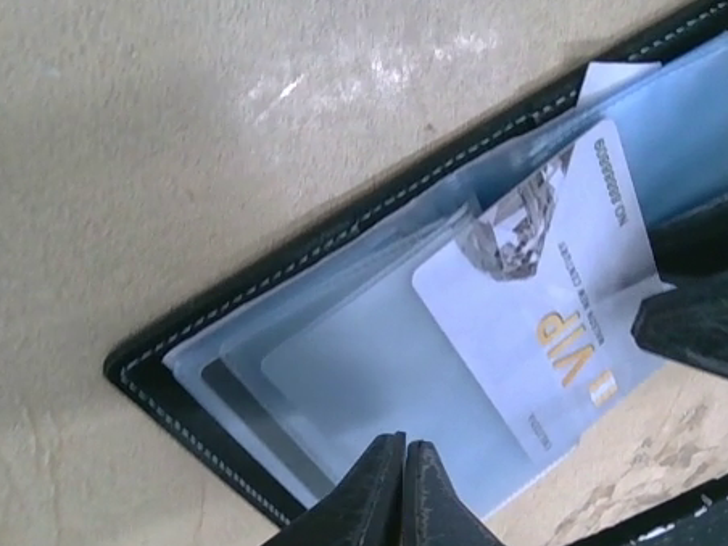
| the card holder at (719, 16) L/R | Right |
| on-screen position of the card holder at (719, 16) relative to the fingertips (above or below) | Above |
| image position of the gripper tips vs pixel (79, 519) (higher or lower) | Higher |
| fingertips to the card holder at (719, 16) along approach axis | 7 centimeters |
